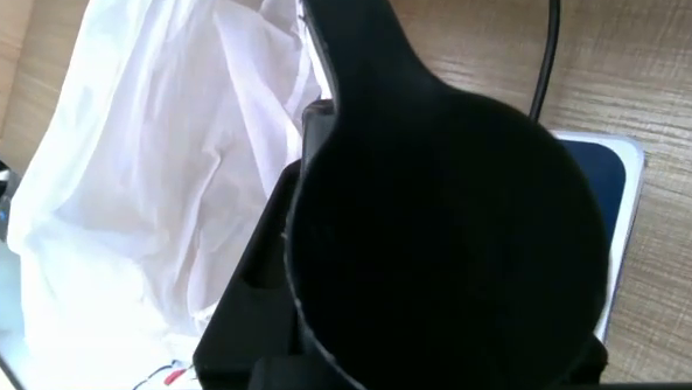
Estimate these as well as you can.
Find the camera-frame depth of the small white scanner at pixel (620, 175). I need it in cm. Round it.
Approx. 12cm.
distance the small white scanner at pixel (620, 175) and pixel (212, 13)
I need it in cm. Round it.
Approx. 29cm.
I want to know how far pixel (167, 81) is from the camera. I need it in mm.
Approx. 290mm.
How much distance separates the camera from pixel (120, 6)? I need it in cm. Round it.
Approx. 25cm.
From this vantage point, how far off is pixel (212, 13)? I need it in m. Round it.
Approx. 0.29m.
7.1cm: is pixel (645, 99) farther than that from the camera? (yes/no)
Yes.
